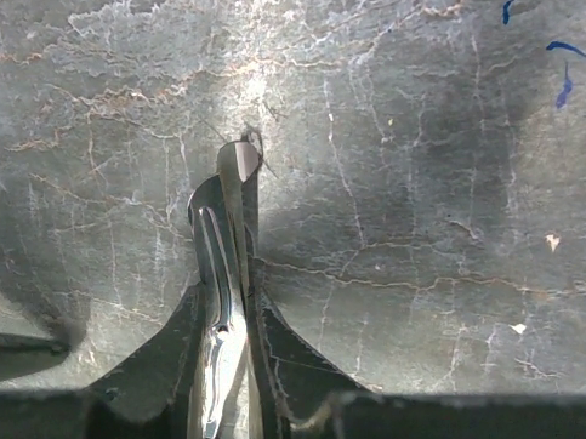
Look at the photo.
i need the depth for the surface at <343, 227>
approximately 13.7 cm
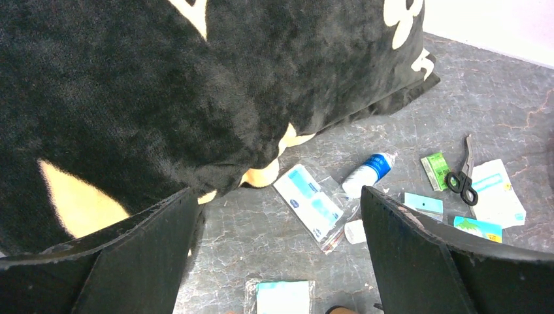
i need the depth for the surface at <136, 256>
approximately 8.6 cm
